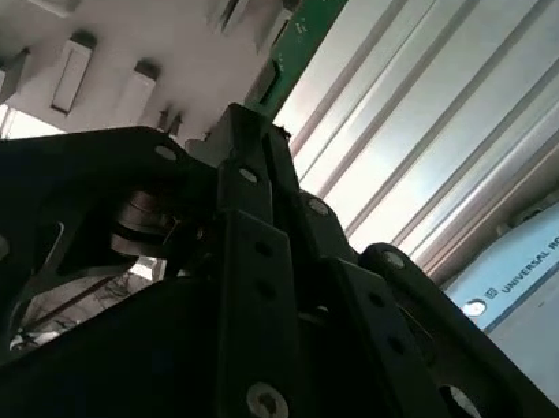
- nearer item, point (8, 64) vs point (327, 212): point (327, 212)
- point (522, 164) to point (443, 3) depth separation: 3 inches
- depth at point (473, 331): 5 inches
